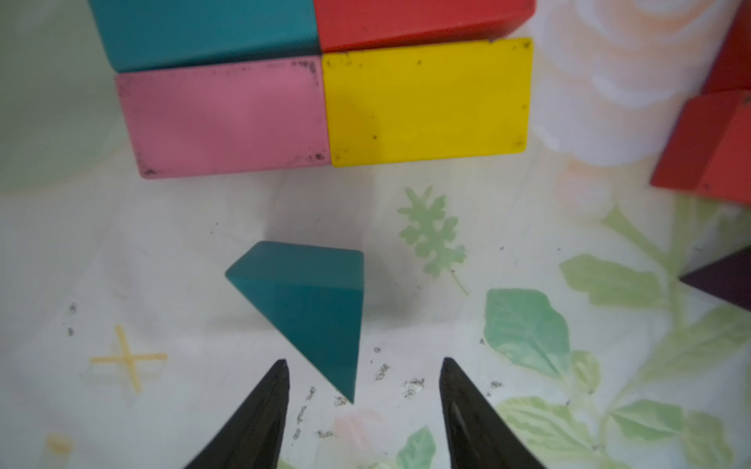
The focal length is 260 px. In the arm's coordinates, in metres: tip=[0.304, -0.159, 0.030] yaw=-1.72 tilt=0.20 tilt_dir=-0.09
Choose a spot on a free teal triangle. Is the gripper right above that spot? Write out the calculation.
Free teal triangle: pixel (309, 300)
Spot straight below the gripper: (368, 338)
Gap right in the image ~ -0.018 m
Gap up in the image ~ 0.032 m
Image right, in the arm's axes = (cos(yaw), sin(yaw)) = (cos(-1.72), sin(-1.72)) = (-0.149, -0.989)
Image up, in the arm's axes = (-sin(yaw), cos(yaw)) = (0.989, -0.149)
Move = gap right * image right + gap up * image up = -0.018 * (-0.149, -0.989) + 0.032 * (0.989, -0.149) = (0.034, 0.013) m
Goal = tip + move = (0.304, -0.159) + (0.034, 0.013) = (0.338, -0.146) m
Distance to move = sqrt(0.034**2 + 0.013**2) = 0.036 m
Lined up (within 0.02 m)? 0.036 >= 0.02, so no
